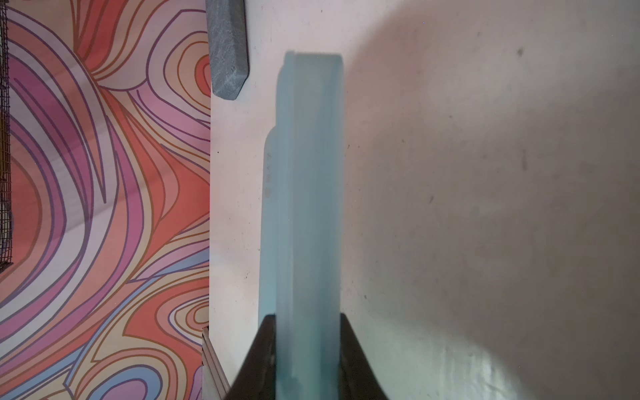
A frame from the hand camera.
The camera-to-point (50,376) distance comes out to thirty-eight centimetres.
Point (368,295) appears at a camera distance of fourteen centimetres.
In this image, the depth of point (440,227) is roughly ten centimetres.
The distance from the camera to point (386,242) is thirteen centimetres.
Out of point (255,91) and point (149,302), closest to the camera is point (255,91).
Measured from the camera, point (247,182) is thirty centimetres away.
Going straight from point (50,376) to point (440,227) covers sixty-three centimetres.
